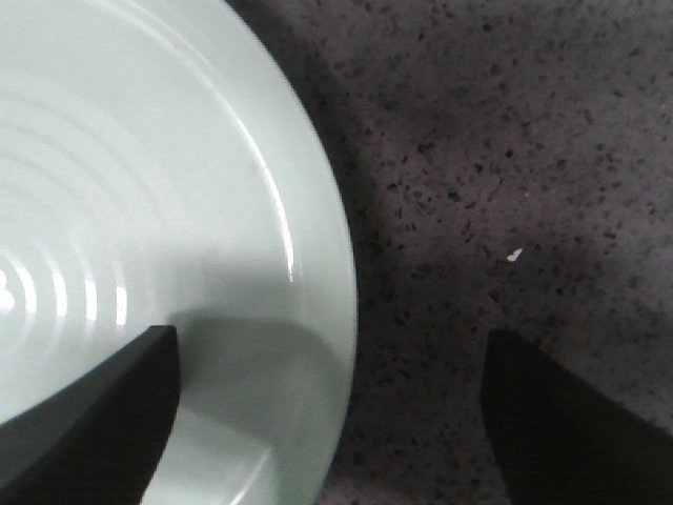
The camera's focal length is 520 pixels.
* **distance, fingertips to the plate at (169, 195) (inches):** 2
